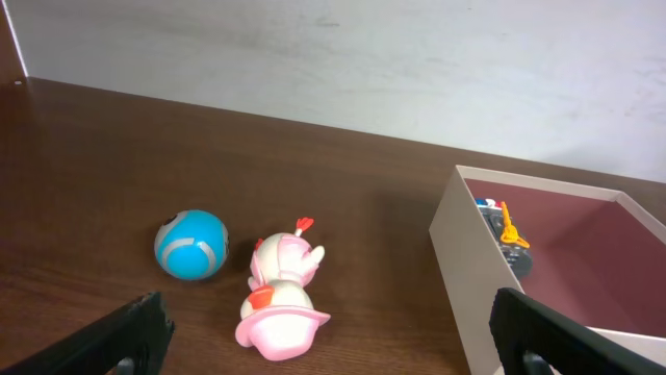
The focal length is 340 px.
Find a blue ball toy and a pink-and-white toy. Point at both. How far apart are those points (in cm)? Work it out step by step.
Blue ball toy: at (193, 235), depth ≈ 26.6 cm
Pink-and-white toy: at (281, 322), depth ≈ 22.7 cm
Difference across the image ≈ 9.2 cm
Depth difference = 26.6 - 22.7 = 3.9 cm
Straight-line distance = √(difference across the image² + depth difference²) = √(9.2² + 3.9²) = 10.0 cm
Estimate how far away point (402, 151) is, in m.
0.584
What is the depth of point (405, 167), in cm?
53.7
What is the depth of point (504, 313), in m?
0.090
